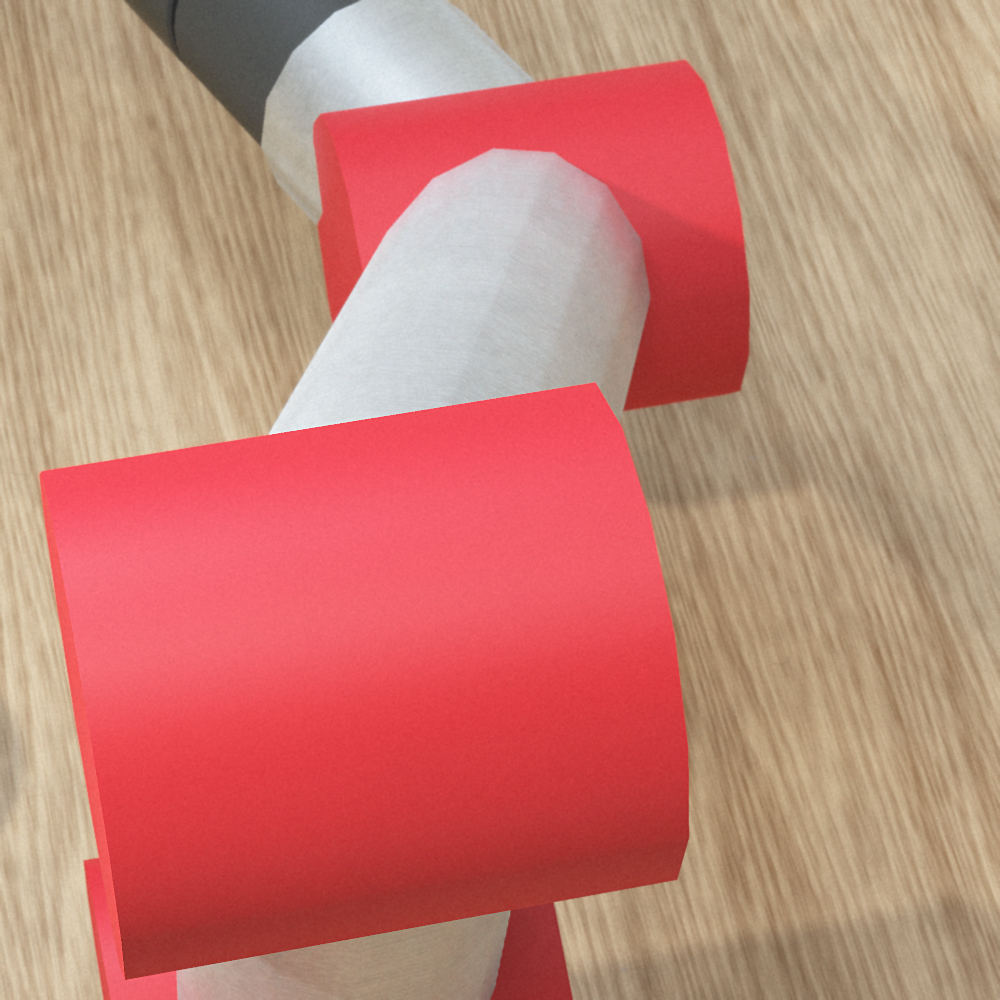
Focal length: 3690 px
I'd like the distance from the camera to the surface at [591, 731].
Answer: Its depth is about 21.3 inches.
How far does the surface at [70, 986] sit from the surface at [746, 294]?
Answer: Approximately 9.1 inches.
What depth would a depth sensor at the camera report for the surface at [921, 368]?
Answer: It's 39.6 inches away.
What depth would a depth sensor at the camera report for the surface at [444, 49]?
Answer: Around 34.0 inches.
The surface at [444, 49] to the surface at [272, 185], how far?
Answer: Looks like 7.6 inches.
